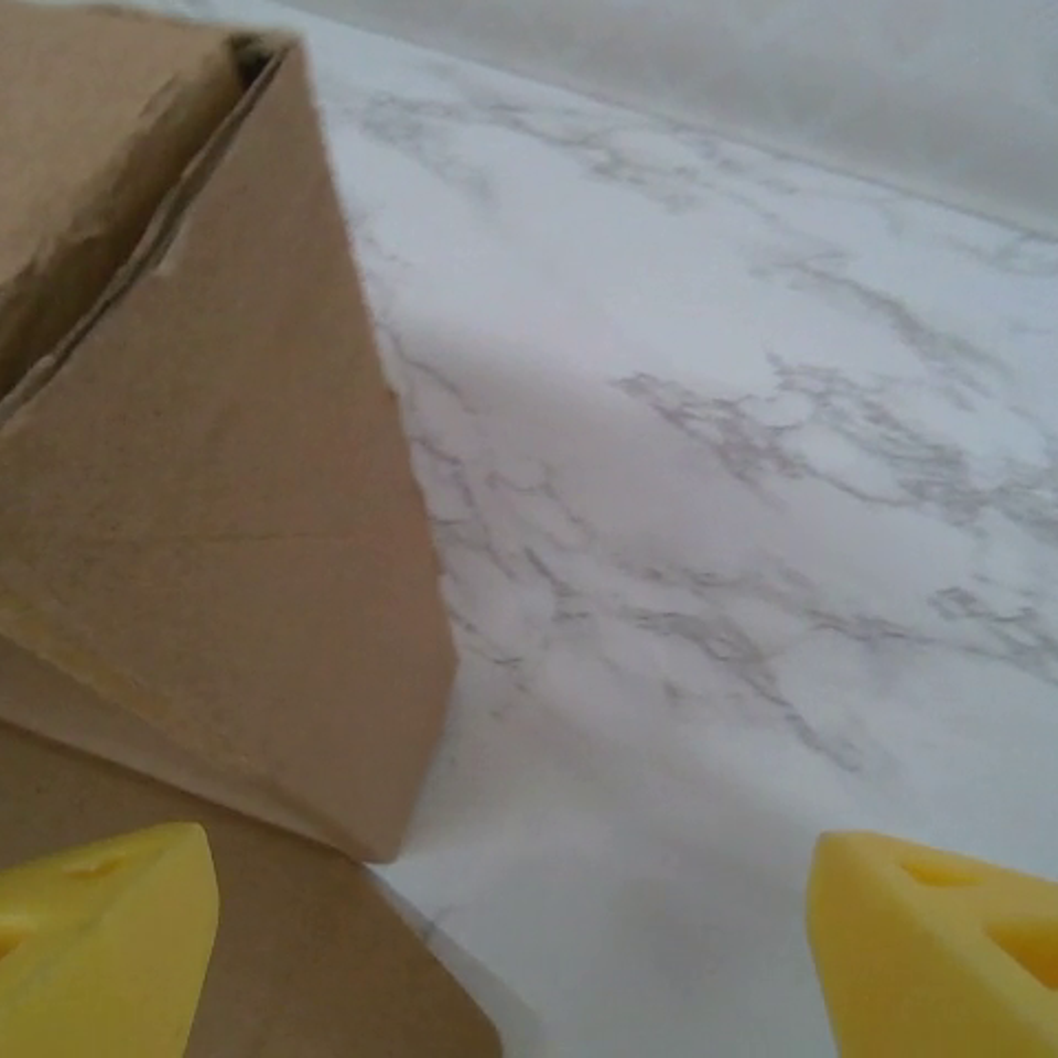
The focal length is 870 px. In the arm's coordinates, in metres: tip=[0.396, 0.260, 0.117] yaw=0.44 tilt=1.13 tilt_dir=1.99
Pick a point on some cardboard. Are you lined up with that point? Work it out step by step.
Cardboard: at (98, 397)
Where the gripper would land if lowered straight down: (497, 1047)
Offset right in the image ≈ -0.032 m
Offset up in the image ≈ 0.015 m
Image right, in the arm's axes = (cos(yaw), sin(yaw)) = (cos(0.44), sin(0.44)) = (0.905, 0.426)
Image up, in the arm's axes = (-sin(yaw), cos(yaw)) = (-0.426, 0.905)
Move = offset right · image right + offset up · image up = -0.032 · (0.905, 0.426) + 0.015 · (-0.426, 0.905) = (-0.035, 0.000) m
New position = tip + move = (0.396, 0.260) + (-0.035, 0.000) = (0.361, 0.260) m
Distance to move = √((-0.035)² + 0.000²) = 0.035 m
Lined up (within 0.02 m)? 0.035 ≥ 0.02, so no
